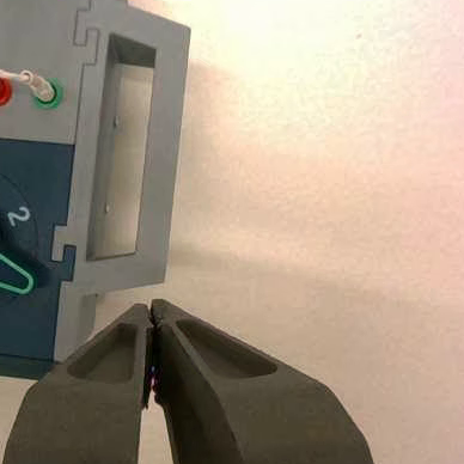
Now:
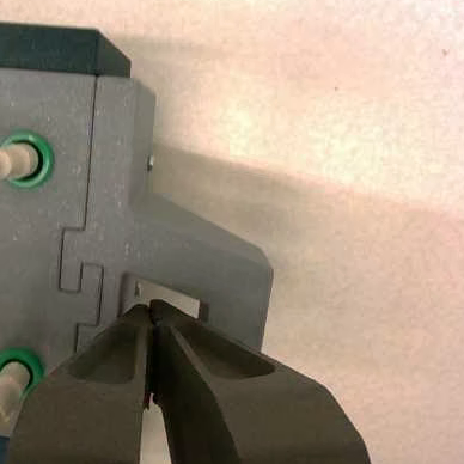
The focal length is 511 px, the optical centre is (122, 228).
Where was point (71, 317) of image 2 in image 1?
[79, 59]
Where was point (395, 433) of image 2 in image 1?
[294, 222]
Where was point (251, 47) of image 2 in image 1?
out of view
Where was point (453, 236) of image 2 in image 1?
[314, 81]
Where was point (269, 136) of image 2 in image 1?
[198, 24]
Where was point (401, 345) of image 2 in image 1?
[291, 156]
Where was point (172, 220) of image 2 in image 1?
[137, 9]
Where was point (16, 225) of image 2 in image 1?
[51, 7]
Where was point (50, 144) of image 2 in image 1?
out of view
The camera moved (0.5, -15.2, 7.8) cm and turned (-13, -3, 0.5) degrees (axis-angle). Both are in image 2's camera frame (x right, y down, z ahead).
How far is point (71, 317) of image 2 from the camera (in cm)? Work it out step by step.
In image 1: (79, 59)
Lens distortion: small
Without the rotation = (79, 59) rotated by (13, 3, -0.5) degrees = (101, -82)
Parallax in y = -82 - 317 = -399 px
Pixels from centre = -82 - 228 = -310 px
Depth = (focal length × move down - pixels from centre × move ahead) / parallax = (511 × (-15.2) - (-310) × 7.8) / (-399) = (-7767.2 - (-2418)) / (-399) = -5349.2 / (-399) = 13.4 cm
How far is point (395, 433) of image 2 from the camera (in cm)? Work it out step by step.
In image 1: (294, 222)
Lens distortion: small
Without the rotation = (294, 222) rotated by (13, 3, -0.5) degrees = (330, 101)
Parallax in y = 101 - 433 = -332 px
Pixels from centre = 101 - 228 = -127 px
Depth = (focal length × move down - pixels from centre × move ahead) / parallax = (511 × (-15.2) - (-127) × 7.8) / (-332) = (-7767.2 - (-990.6)) / (-332) = -6776.6 / (-332) = 20.4 cm
